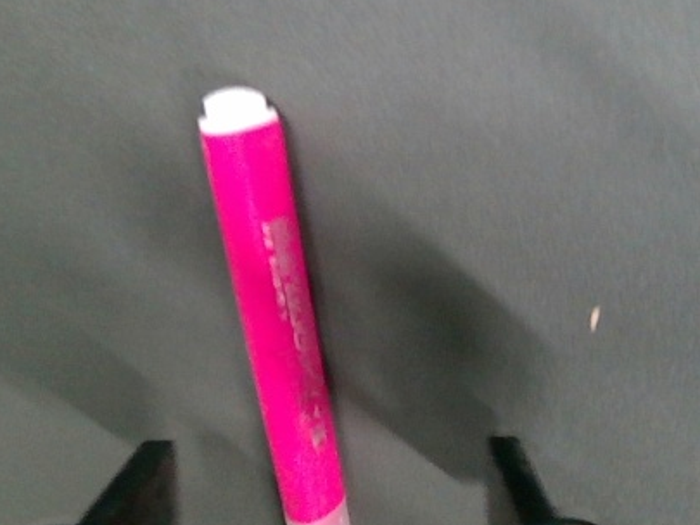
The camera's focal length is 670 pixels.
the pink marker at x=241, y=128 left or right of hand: left
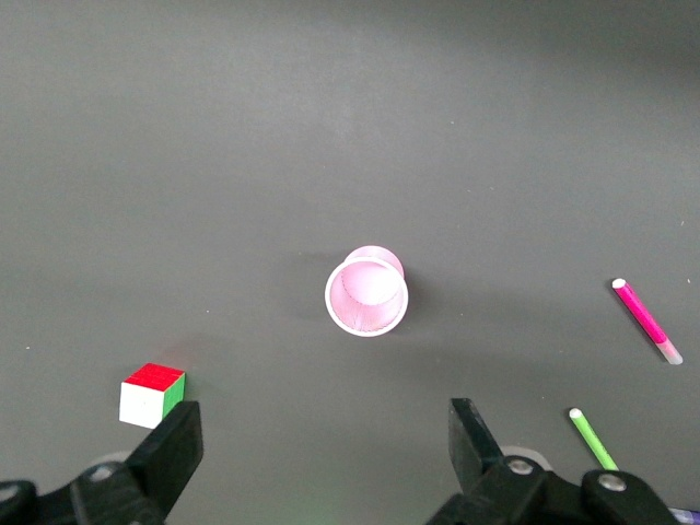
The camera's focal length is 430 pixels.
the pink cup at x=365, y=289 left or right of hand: right
